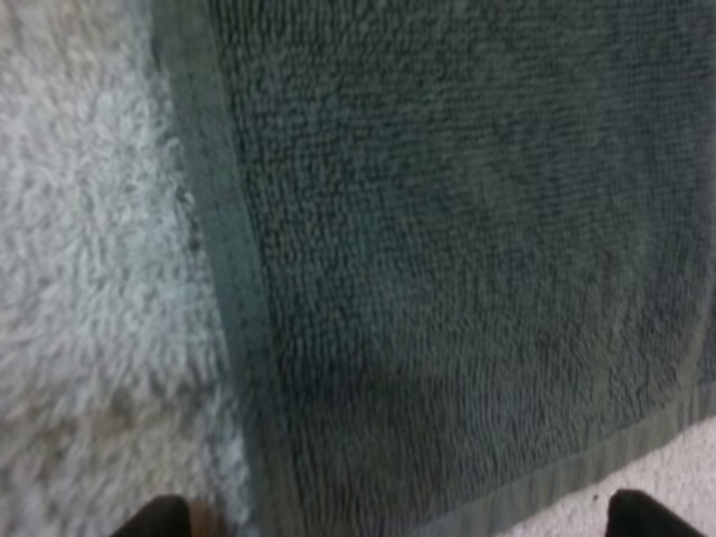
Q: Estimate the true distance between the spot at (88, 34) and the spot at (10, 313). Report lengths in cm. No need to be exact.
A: 4cm
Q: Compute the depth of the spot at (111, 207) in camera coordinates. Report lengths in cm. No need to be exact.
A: 10cm
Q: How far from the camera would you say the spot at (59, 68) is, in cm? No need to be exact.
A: 9cm
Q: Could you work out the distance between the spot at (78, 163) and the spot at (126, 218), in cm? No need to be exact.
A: 1cm
